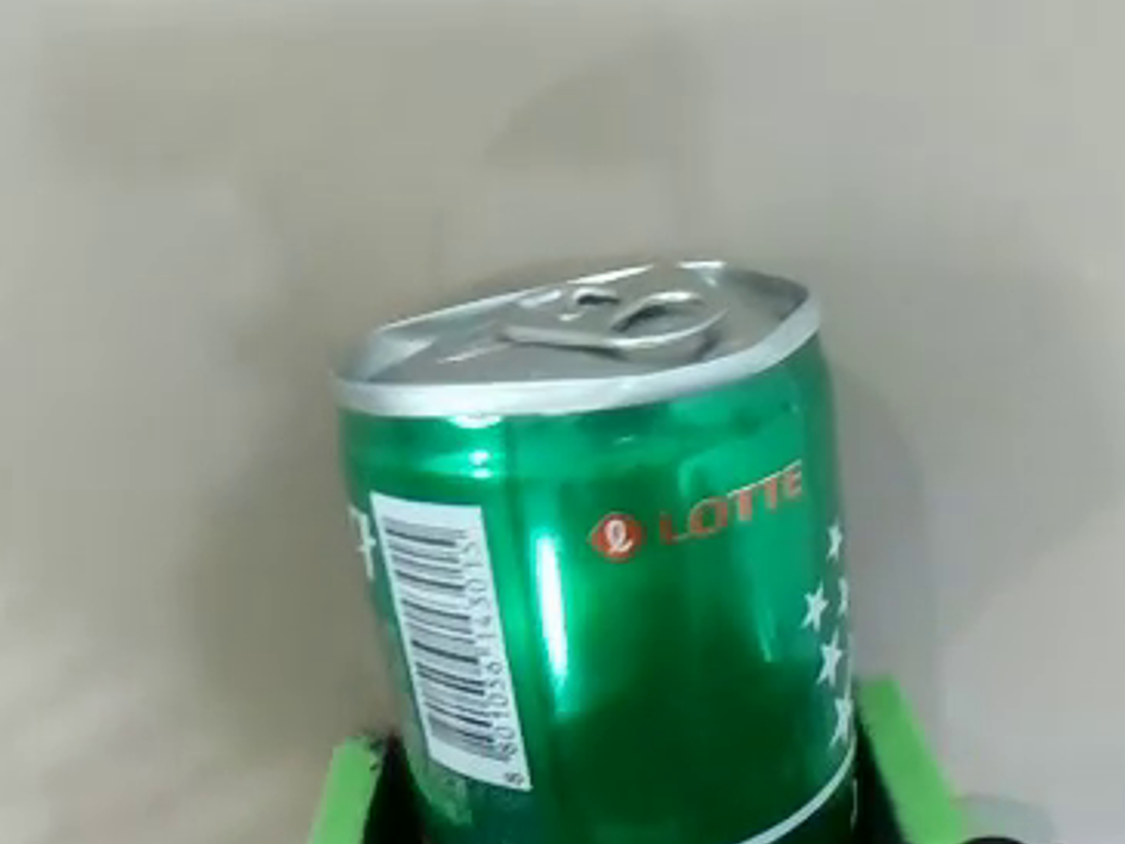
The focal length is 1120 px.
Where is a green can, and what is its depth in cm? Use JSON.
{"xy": [596, 475], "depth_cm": 9.7}
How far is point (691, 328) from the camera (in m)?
0.10
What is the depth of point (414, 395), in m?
0.10
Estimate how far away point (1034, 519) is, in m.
0.17
